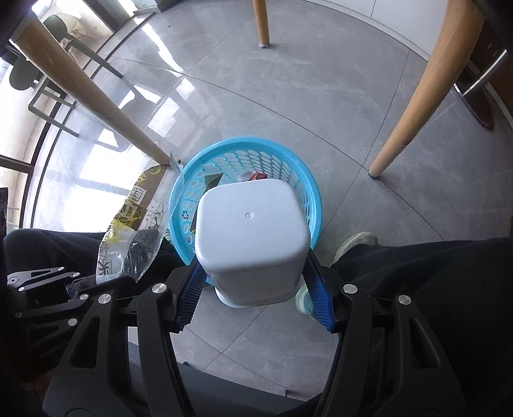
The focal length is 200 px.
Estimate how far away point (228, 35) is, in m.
0.683
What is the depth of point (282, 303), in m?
0.527
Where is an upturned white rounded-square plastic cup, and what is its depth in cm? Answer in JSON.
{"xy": [253, 237], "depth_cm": 8.6}
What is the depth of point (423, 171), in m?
0.495
